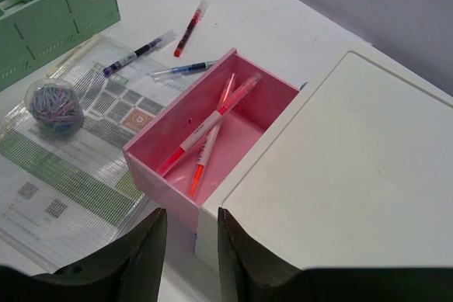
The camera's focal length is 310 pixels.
Would you need to slide right to line up with the box lid?
Options: Yes | No
Yes
Would moving the gripper 4 cm in its pointing direction leave it still before the box lid?
Options: Yes | No
Yes
Looking down the gripper's axis, how far ahead of the tips is the blue pen at x=187, y=69?
Options: 68.2 cm | 34.9 cm | 17.9 cm | 133.0 cm
34.9 cm
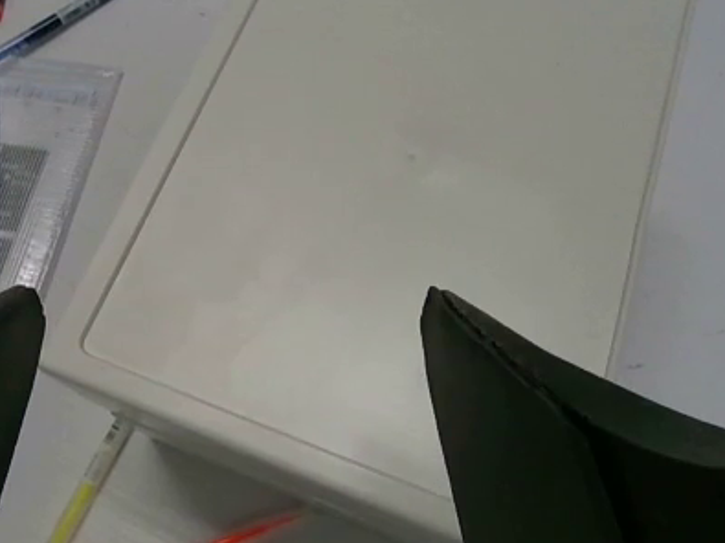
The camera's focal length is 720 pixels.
Would you need to slide right to line up with the yellow pen at x=87, y=483?
Options: Yes | No
No
Would moving the gripper 2 cm in its pointing direction leave it still before the yellow pen at x=87, y=483?
Options: No | Yes
Yes
Looking down the gripper's axis, how far ahead of the tips is the blue-grey pen at x=79, y=10?
Options: 34.7 cm | 24.0 cm
34.7 cm
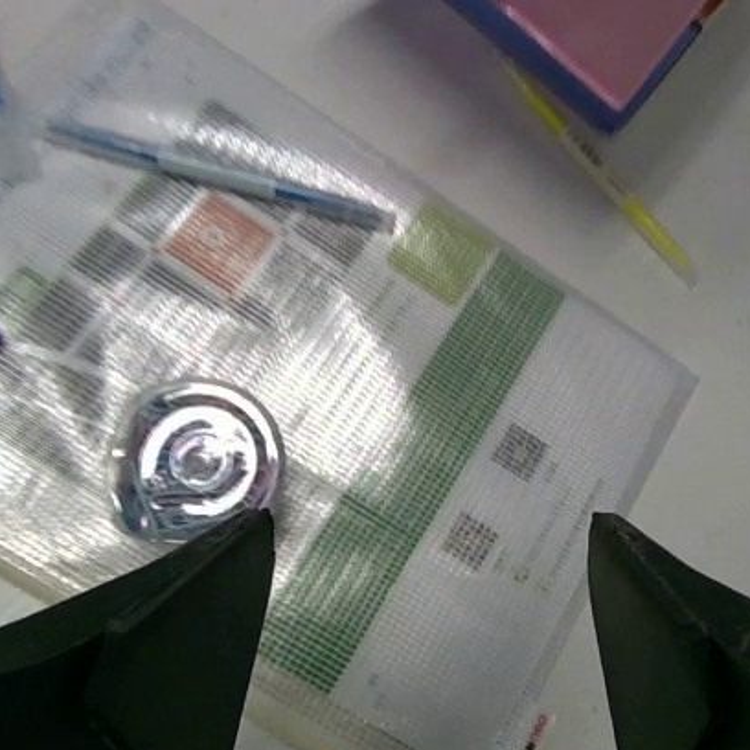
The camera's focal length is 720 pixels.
Would you need to slide right to line up with the blue pen at x=96, y=142?
Options: Yes | No
No
Would moving the gripper 30 cm in its pointing direction leave it still before the blue pen at x=96, y=142?
Options: Yes | No
No
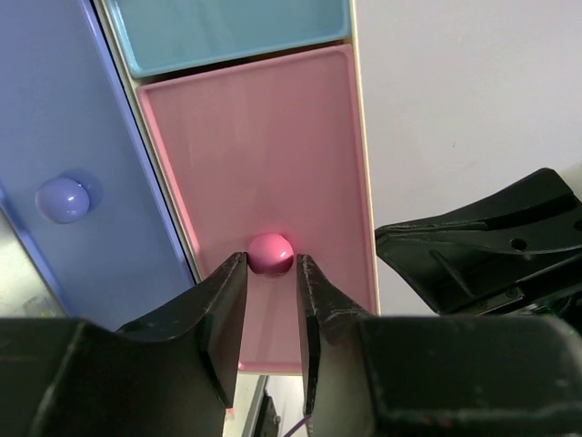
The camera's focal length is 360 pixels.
Would moving the gripper 4 cm in its pointing direction leave it still before the pink drawer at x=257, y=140?
Options: Yes | No
No
